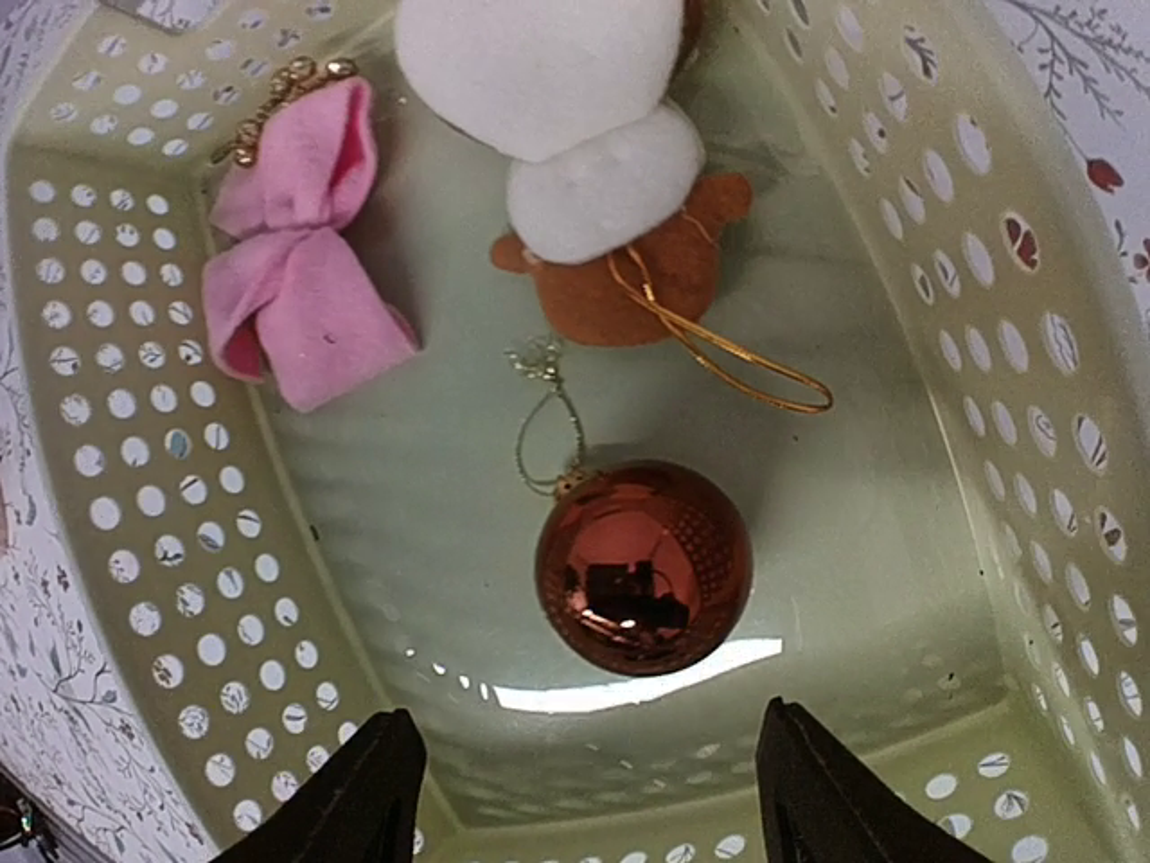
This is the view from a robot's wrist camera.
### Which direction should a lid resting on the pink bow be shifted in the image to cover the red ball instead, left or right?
right

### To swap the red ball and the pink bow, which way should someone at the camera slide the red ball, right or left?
left

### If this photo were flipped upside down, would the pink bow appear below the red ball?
yes

